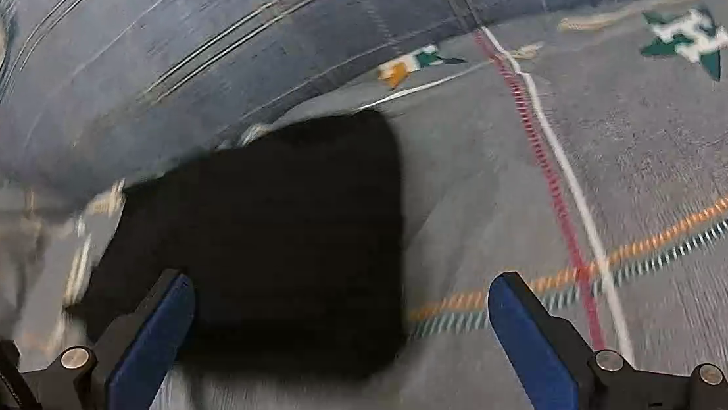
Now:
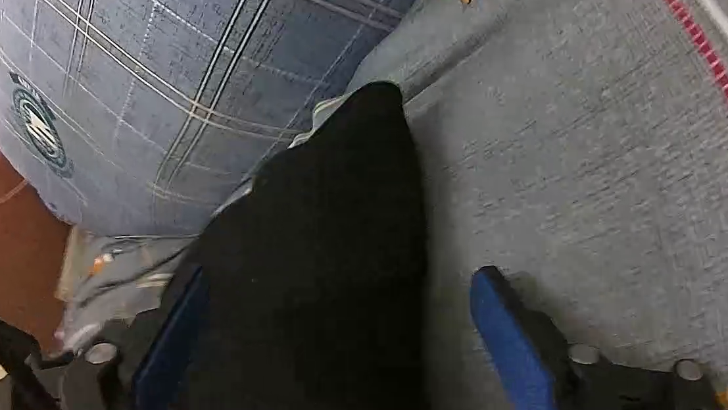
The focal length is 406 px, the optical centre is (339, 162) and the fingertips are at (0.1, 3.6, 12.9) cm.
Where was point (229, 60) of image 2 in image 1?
[202, 62]
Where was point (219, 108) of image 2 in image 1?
[171, 97]
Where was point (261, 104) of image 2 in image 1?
[203, 109]
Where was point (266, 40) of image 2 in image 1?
[238, 60]
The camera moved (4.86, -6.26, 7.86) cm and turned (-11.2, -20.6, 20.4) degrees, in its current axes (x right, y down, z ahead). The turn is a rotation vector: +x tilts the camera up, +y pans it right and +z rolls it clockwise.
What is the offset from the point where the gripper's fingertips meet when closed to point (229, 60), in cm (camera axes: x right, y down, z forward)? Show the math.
Same point in image 1: (202, 62)
Lens distortion: too large to triangulate
Depth ≈ 31.2 cm
Right of the camera ≈ -9.0 cm
Down from the camera ≈ -8.3 cm
Offset = (right, down, depth) - fingertips = (-9.0, -8.3, 31.2) - (0.1, 3.6, 12.9) = (-9.1, -11.9, 18.3) cm
Is that point where the fingertips would close? no
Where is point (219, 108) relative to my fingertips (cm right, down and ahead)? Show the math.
Same point in image 1: (171, 97)
Lens distortion: too large to triangulate
Depth ≈ 35.1 cm
Right of the camera ≈ -10.8 cm
Down from the camera ≈ -4.9 cm
Offset = (right, down, depth) - fingertips = (-10.8, -4.9, 35.1) - (0.1, 3.6, 12.9) = (-10.9, -8.5, 22.2) cm
Is that point where the fingertips would close? no
